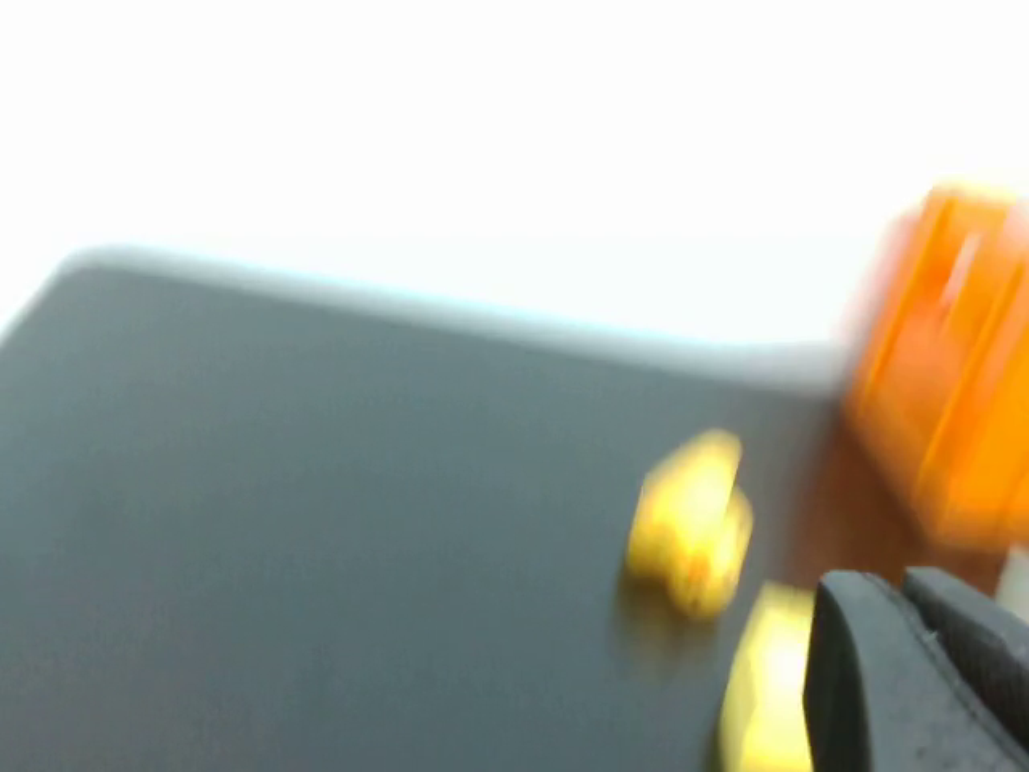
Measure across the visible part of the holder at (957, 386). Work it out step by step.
Real size ≈ 20.1 cm
Edge pixels: (938, 187), (938, 541)
Apparent size = 541 - 187 = 354 px
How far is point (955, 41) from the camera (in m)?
0.536
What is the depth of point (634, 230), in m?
0.582
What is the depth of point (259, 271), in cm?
59.1
